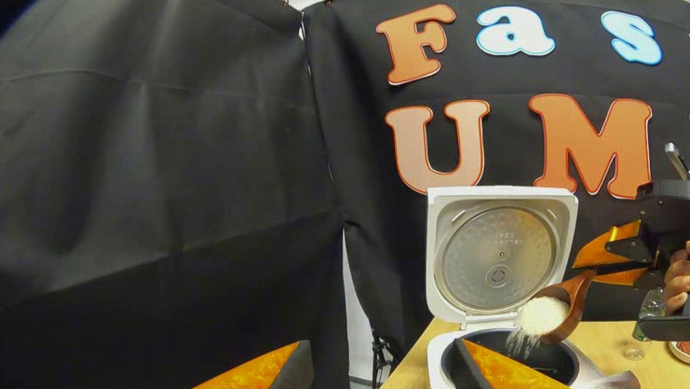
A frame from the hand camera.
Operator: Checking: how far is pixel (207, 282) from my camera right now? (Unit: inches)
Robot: About 22.8 inches.
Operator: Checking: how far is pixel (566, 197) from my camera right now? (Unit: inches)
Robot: About 14.0 inches.
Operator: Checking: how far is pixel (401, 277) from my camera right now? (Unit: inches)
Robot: About 42.5 inches.
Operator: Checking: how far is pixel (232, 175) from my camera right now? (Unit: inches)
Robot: About 27.5 inches.
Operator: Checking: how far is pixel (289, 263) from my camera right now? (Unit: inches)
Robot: About 32.3 inches.
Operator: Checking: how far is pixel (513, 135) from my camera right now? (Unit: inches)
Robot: About 28.4 inches.
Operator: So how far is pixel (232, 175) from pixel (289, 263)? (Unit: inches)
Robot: My estimate is 12.7 inches.
